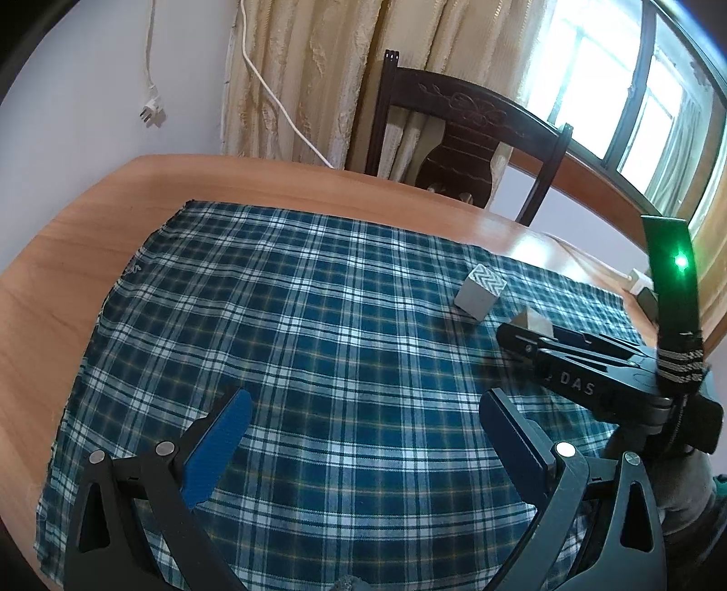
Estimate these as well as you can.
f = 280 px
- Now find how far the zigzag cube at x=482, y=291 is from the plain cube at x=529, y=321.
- Best guess: 4.4 centimetres.
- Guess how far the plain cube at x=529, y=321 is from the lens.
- The camera is 18.6 centimetres from the plain cube at x=529, y=321.
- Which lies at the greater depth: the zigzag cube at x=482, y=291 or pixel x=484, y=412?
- The zigzag cube at x=482, y=291 is more distant.
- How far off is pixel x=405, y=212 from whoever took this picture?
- I'd say 32.7 centimetres.
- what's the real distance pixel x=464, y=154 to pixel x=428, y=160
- Roughly 7.5 centimetres.
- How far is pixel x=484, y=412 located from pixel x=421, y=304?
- Approximately 12.4 centimetres.
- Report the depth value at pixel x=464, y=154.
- It's about 47.3 centimetres away.
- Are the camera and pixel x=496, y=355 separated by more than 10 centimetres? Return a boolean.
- true
